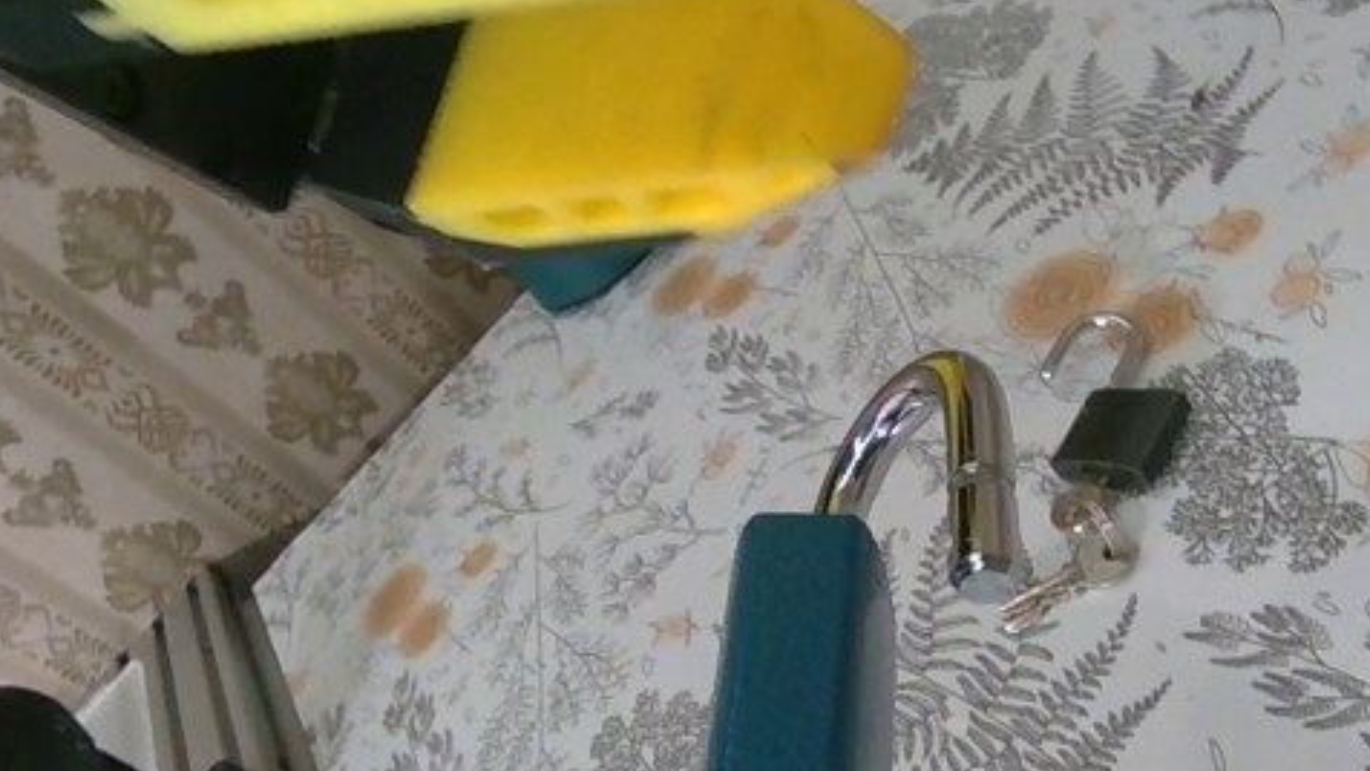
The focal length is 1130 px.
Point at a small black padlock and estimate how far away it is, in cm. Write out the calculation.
Position in the image: (1118, 444)
Edge pixels: (1098, 485), (1146, 389)
Size in the image = √((1146 − 1098)² + (485 − 389)²) = 107 px
True size ≈ 3.1 cm
Distance = focal length × true size / size in the image = 1130 × 3.1 / 107 = 32.7 cm
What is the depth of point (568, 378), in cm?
55.7
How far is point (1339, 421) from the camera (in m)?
0.291
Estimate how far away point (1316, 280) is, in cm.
32.2
